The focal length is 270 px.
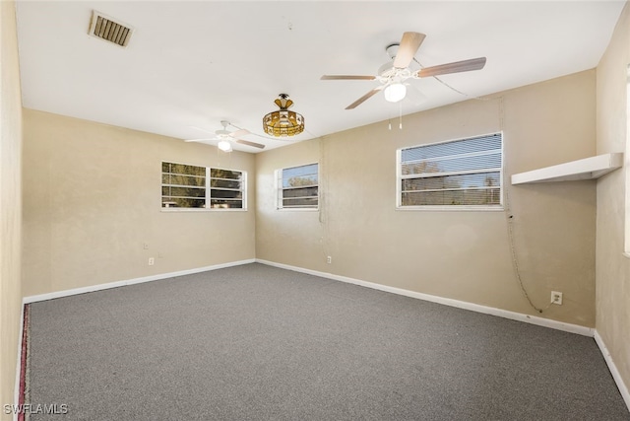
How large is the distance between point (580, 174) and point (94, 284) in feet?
20.2

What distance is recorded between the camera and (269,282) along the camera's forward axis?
187 inches

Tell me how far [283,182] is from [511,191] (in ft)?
13.8

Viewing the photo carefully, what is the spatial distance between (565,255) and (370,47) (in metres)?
2.86

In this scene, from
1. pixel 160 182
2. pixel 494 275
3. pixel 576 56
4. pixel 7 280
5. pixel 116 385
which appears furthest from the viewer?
pixel 160 182

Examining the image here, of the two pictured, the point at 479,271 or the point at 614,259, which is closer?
the point at 614,259

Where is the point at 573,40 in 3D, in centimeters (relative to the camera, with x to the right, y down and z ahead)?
(214, -140, 227)

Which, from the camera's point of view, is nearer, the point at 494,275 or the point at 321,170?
the point at 494,275

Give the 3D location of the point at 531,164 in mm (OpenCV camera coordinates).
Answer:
(2381, -510, 3010)

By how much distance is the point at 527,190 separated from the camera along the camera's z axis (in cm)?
304

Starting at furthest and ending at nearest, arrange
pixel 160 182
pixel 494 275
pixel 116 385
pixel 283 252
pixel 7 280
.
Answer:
pixel 283 252 > pixel 160 182 > pixel 494 275 > pixel 116 385 > pixel 7 280

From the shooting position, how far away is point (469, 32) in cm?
216

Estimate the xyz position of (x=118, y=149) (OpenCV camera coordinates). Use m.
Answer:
(-3.24, -1.01, 4.51)

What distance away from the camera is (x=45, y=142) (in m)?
3.85

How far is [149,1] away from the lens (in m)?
1.83

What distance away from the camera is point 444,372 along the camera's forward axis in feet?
6.97

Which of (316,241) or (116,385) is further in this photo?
(316,241)

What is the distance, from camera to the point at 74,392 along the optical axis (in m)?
1.89

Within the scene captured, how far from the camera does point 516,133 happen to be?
10.2ft

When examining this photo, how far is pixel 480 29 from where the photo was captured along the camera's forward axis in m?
2.12

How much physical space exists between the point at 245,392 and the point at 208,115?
352 cm

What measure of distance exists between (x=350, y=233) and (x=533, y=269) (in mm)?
2487

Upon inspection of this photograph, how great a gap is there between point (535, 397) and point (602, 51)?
9.59 feet
